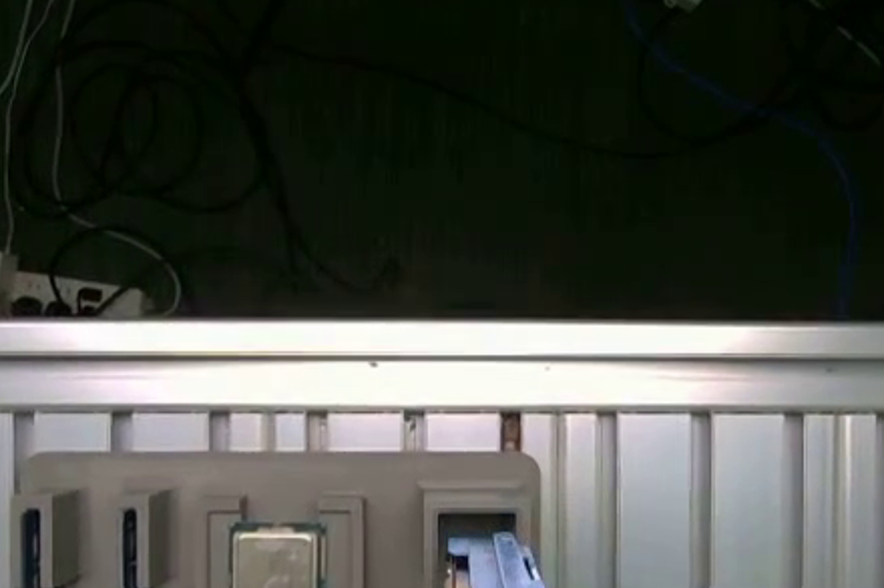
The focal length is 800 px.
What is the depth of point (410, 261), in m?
1.163
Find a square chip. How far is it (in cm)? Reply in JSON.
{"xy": [274, 554], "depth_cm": 30.5}
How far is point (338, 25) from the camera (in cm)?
115.4
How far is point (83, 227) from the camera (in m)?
1.148
